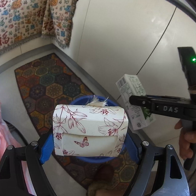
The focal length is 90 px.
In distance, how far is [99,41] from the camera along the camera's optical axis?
453 mm

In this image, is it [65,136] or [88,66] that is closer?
[65,136]

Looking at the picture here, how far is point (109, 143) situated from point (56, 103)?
1.836 ft

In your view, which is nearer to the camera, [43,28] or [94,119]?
[94,119]

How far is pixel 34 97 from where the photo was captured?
1.767ft

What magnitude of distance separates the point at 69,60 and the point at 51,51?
26.0 centimetres

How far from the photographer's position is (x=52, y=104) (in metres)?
0.563

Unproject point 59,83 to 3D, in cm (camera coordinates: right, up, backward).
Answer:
(-29.2, 11.1, -66.1)

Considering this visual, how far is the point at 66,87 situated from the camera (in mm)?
665

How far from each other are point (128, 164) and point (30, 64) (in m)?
1.151

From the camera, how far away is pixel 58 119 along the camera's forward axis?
7.9 cm

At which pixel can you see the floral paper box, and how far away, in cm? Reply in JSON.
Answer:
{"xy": [90, 129], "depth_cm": 8.6}

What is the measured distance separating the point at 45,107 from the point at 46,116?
0.067 m

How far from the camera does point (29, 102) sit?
1.668 feet

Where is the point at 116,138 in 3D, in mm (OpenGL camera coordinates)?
(20, -42, -92)

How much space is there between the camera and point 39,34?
22.28 inches

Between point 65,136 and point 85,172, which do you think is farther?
point 85,172

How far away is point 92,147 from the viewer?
3.55 inches
